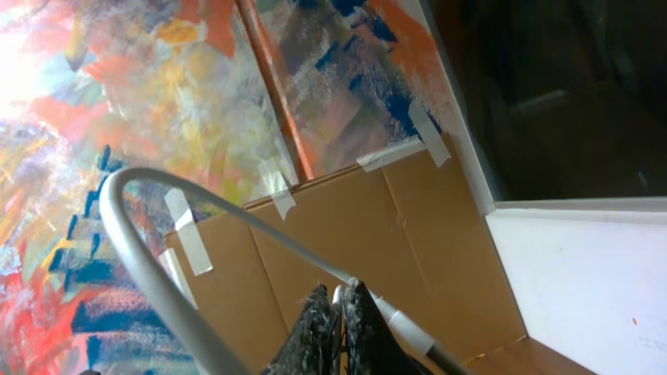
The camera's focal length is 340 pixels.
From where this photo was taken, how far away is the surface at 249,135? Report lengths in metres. 0.933m
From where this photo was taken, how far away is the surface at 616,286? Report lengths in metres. 0.596m
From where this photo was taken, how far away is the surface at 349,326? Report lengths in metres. 0.069m
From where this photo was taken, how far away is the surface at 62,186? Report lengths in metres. 0.875m
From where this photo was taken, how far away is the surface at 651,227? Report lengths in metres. 0.505m
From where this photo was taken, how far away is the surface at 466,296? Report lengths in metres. 0.918m
